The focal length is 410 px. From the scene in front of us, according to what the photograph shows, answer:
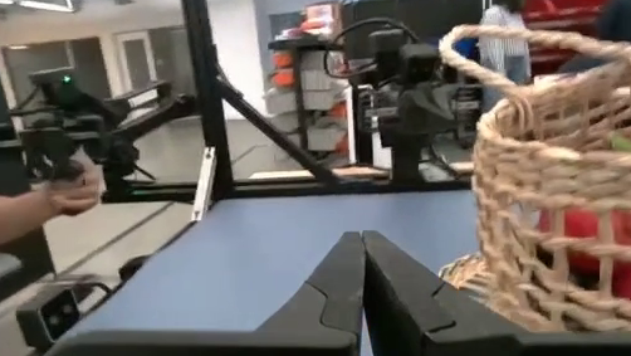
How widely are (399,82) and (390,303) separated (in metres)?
0.539

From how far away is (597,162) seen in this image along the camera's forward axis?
0.614 ft

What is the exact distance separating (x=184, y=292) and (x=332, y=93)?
2.301 m

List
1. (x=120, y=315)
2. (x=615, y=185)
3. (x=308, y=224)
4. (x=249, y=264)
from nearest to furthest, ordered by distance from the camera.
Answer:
(x=615, y=185), (x=120, y=315), (x=249, y=264), (x=308, y=224)

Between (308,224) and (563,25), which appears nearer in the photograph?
(308,224)

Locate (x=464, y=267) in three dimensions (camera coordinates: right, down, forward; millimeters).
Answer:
(166, 99, 449)

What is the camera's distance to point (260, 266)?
1.689ft

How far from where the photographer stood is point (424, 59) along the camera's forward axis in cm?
56.1

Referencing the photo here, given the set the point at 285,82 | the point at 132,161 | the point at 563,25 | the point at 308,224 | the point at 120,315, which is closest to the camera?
the point at 120,315

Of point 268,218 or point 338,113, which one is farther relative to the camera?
point 338,113

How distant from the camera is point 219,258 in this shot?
0.544m

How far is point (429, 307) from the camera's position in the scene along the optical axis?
0.064 m

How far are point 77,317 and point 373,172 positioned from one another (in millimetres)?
536

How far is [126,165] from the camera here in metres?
0.838

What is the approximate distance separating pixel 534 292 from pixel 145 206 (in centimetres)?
75.3

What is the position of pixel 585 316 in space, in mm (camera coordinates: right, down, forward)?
(140, 72, 208)

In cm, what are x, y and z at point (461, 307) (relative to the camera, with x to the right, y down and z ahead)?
(2.3, 2.0, 6.4)

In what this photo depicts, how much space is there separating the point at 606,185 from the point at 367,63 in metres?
0.466

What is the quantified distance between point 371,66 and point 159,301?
432 mm

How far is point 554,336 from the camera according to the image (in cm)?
3.4

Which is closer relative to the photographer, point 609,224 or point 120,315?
point 609,224

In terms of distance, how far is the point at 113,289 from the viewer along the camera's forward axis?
1.619 feet

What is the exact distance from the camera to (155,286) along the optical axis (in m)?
0.491
